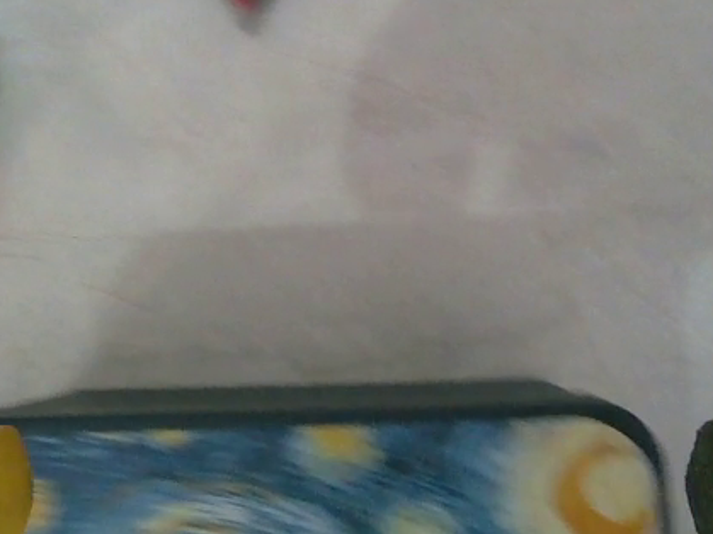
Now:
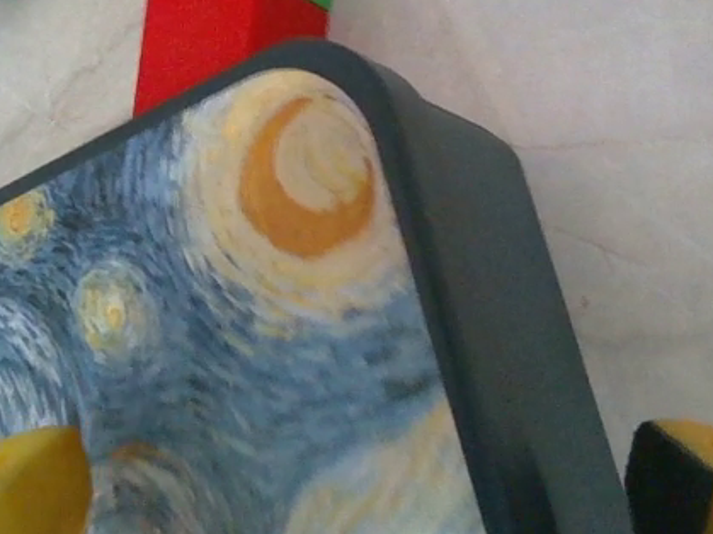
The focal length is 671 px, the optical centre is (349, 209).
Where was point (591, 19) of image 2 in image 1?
[131, 161]
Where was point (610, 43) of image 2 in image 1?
[141, 176]
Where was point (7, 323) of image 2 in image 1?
moved
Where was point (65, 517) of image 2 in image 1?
on the gripper
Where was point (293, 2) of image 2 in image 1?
out of view
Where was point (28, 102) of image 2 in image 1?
out of view
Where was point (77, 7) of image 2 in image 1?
out of view
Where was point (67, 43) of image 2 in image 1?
out of view
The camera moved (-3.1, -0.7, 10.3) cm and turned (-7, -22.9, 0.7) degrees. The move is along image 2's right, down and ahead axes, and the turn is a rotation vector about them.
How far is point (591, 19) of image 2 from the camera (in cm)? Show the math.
Match in image 1: (131, 161)
Lens distortion: small
With the camera's turn undone = (131, 161) rotated by (7, 22.9, -0.7) degrees = (405, 82)
Shift in x = 405 - 591 = -186 px
Pixels from centre = 405 - 349 = 56 px
Depth = (focal length * move right - pixels from centre * move ahead) / shift = (671 * (-3.1) - 56 * 10.3) / (-186) = (-2080.1 - 576.8) / (-186) = -2656.9 / (-186) = 14.3 cm
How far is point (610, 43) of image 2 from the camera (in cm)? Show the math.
Match in image 1: (141, 176)
Lens distortion: small
With the camera's turn undone = (141, 176) rotated by (7, 22.9, -0.7) degrees = (414, 96)
Shift in x = 414 - 610 = -196 px
Pixels from centre = 414 - 349 = 65 px
Depth = (focal length * move right - pixels from centre * move ahead) / shift = (671 * (-3.1) - 65 * 10.3) / (-196) = (-2080.1 - 669.5) / (-196) = -2749.6 / (-196) = 14.0 cm
